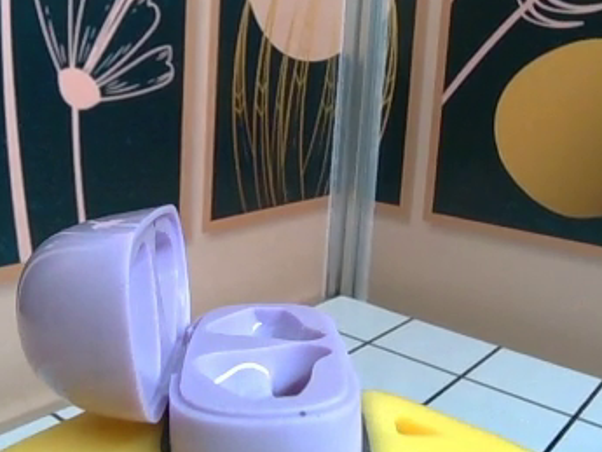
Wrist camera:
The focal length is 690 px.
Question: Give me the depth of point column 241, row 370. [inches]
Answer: About 3.1in.

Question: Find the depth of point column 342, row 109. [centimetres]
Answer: About 83.6cm.

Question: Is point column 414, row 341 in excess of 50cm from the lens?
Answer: Yes.

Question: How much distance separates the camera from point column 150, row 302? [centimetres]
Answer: About 7.7cm.

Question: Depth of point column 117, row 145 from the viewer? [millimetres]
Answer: About 580mm.

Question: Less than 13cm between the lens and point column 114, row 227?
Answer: Yes.

